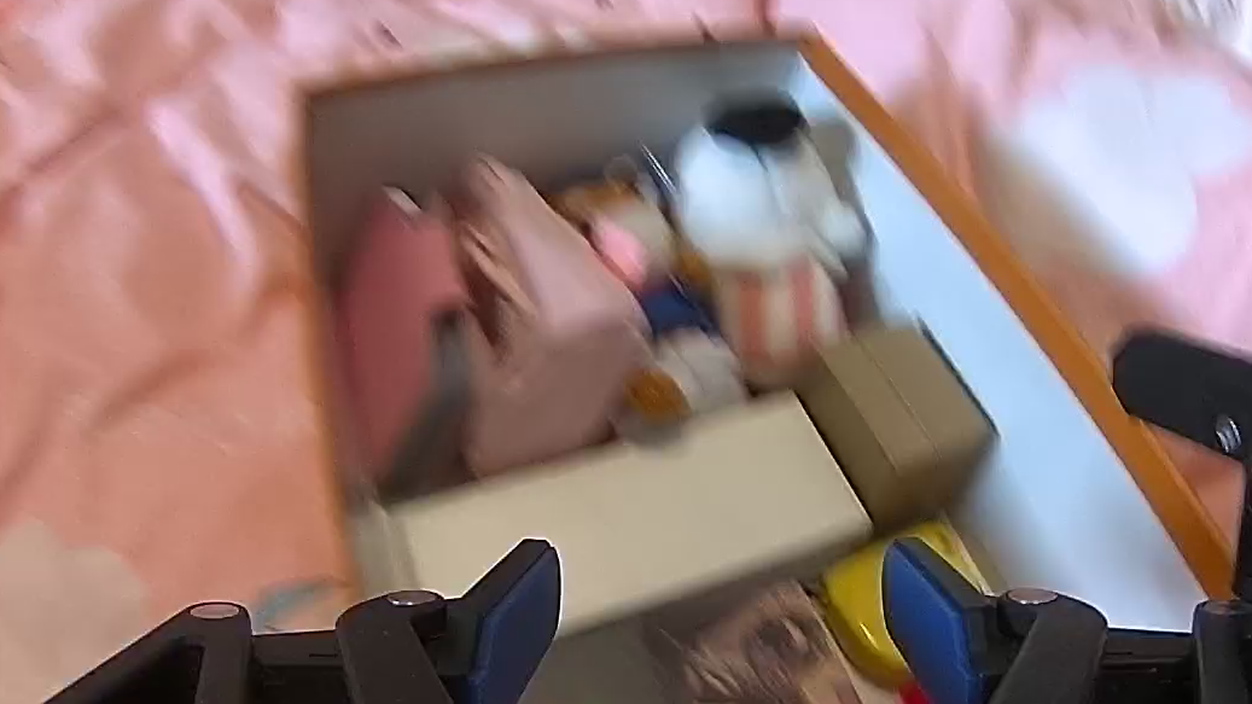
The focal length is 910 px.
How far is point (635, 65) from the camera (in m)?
0.350
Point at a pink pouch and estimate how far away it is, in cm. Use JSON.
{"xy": [562, 341], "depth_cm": 27.8}
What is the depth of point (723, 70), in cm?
36.7
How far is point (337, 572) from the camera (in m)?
0.284
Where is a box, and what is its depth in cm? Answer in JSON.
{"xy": [884, 395], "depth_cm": 30.9}
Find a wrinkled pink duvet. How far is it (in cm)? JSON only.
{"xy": [31, 412], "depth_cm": 26.9}
